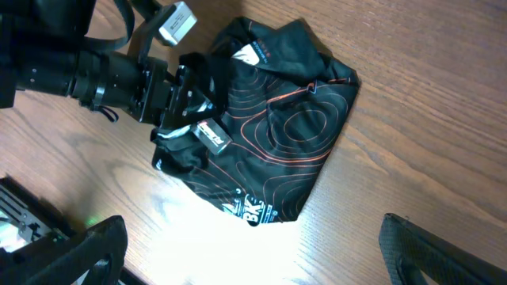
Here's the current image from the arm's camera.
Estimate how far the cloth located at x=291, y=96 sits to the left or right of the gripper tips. Right by 4.8cm.
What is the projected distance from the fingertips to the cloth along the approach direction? Around 24.0cm.
